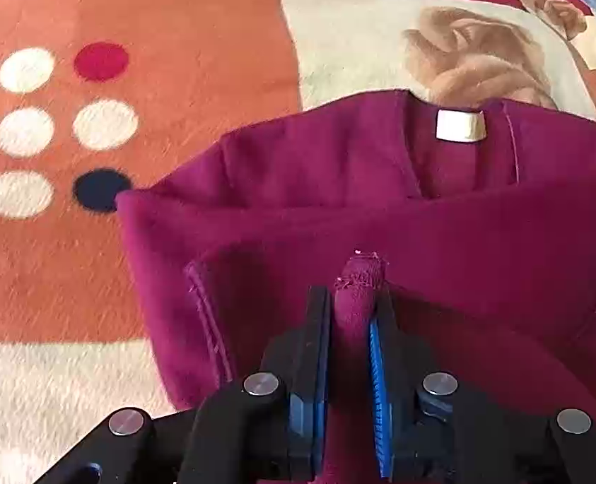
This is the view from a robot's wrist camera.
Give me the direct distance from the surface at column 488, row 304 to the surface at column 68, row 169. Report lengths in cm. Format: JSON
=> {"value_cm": 24.9}
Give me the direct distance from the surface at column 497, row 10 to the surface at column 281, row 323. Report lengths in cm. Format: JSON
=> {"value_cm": 37.2}
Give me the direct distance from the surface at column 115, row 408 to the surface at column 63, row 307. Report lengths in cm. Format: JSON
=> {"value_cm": 5.6}
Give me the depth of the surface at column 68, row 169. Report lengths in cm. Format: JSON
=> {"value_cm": 22.2}
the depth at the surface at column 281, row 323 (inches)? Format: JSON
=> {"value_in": 7.7}
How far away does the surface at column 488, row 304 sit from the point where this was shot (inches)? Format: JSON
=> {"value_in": 8.9}
